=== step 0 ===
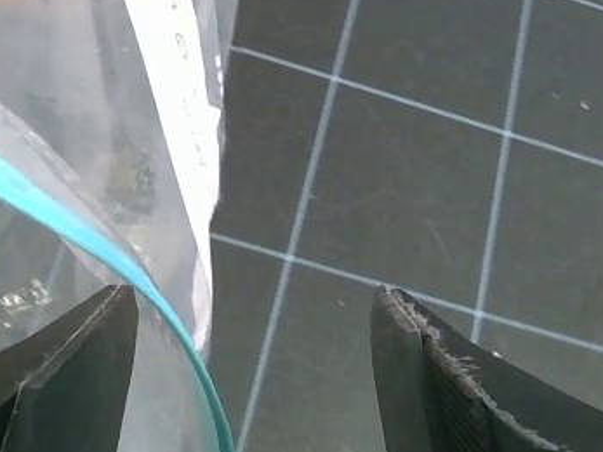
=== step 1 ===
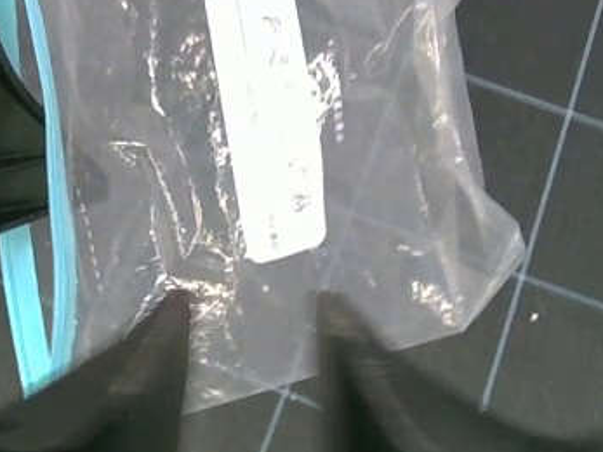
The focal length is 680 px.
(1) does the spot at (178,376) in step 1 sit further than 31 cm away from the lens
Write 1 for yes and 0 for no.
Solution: 0
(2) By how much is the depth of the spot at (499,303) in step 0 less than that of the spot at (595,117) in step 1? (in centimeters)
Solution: 5.7 cm
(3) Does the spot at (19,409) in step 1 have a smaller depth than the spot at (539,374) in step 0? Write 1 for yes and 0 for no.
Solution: 1
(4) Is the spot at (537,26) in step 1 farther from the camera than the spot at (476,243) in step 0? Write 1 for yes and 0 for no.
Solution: 1
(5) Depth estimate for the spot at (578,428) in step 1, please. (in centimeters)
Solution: 37.6 cm
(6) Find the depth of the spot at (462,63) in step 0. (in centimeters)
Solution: 40.3 cm
